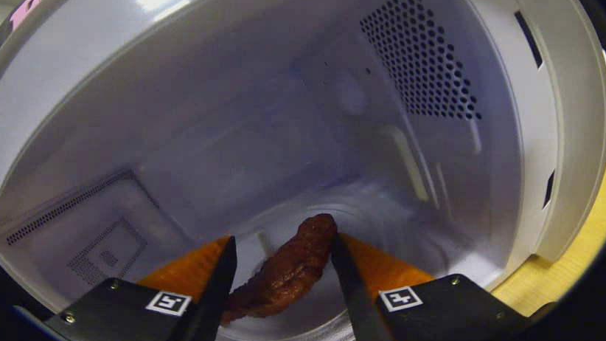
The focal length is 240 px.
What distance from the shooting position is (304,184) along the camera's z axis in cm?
29.8

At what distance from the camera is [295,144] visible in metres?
0.274

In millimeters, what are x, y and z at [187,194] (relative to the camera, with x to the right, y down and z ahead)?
(-141, 37, 274)

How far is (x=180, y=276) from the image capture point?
0.085 metres

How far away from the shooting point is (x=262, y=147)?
26.8cm

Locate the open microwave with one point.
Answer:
[262,88]

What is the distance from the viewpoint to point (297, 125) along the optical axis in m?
0.264

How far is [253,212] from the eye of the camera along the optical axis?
0.301 metres

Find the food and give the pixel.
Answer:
(285, 273)

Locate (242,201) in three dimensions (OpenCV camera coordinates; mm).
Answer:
(-75, 45, 293)

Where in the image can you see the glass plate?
(380, 229)

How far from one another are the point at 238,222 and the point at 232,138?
12.8 centimetres

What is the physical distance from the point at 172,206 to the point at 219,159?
10.2 centimetres

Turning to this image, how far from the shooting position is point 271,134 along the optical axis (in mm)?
262

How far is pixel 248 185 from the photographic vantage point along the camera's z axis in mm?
286
